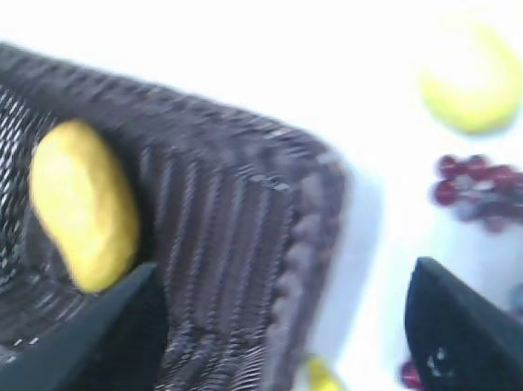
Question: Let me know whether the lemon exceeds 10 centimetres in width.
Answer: No.

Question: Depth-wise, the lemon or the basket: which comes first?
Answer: The lemon sits closer.

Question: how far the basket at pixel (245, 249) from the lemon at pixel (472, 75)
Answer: Around 19.6 centimetres.

